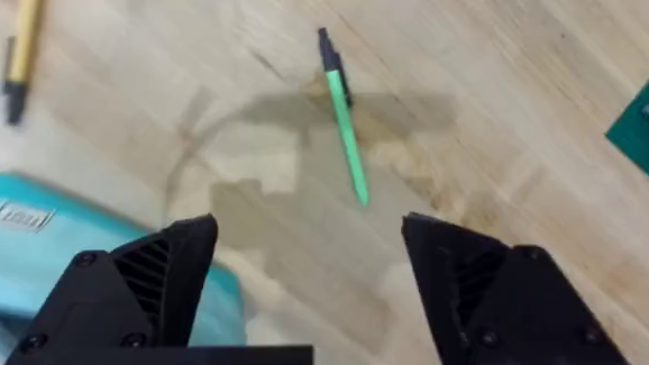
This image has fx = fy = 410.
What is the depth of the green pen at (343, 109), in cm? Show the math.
True size ≈ 14.5 cm
Edges: (323, 29), (367, 204)
Apparent size = √((367 − 323)² + (204 − 29)²) = 180 px
Depth = focal length × true size / apparent size = 410 × 14.5 / 180 = 33.0 cm
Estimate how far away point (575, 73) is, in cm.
34.8
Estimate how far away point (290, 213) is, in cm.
34.8
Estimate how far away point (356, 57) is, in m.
0.330
